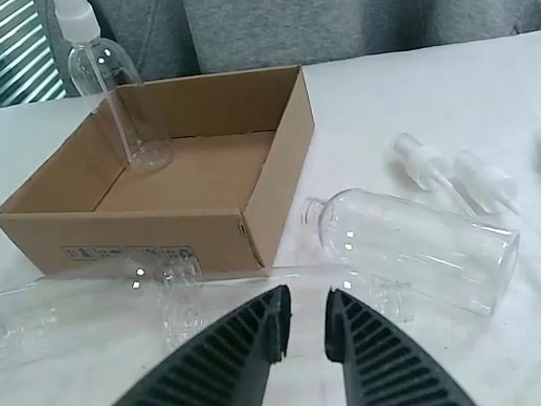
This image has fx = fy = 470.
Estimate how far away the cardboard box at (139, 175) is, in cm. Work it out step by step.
Physical span ≈ 18.3 cm
Endpoints: (24, 182), (301, 167)
Apparent span = √((301 - 24)² + (182 - 167)²) = 277 px
Depth = focal length · physical span / apparent span = 470 · 18.3 / 277 = 31.1 cm
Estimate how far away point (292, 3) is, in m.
0.461
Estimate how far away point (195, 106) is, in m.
0.395
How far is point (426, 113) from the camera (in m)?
0.386
